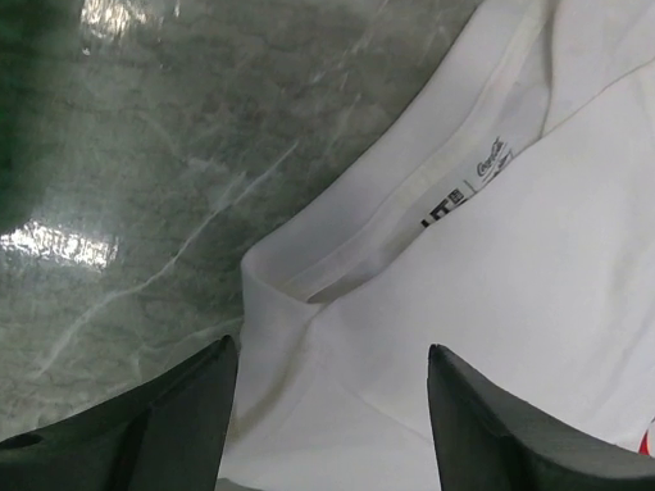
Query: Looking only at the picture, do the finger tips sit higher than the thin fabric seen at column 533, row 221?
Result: No.
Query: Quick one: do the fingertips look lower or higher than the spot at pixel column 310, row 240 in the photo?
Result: In the photo, the fingertips appear lower than the spot at pixel column 310, row 240.
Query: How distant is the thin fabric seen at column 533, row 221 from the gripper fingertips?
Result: Estimated at 5.2 inches.
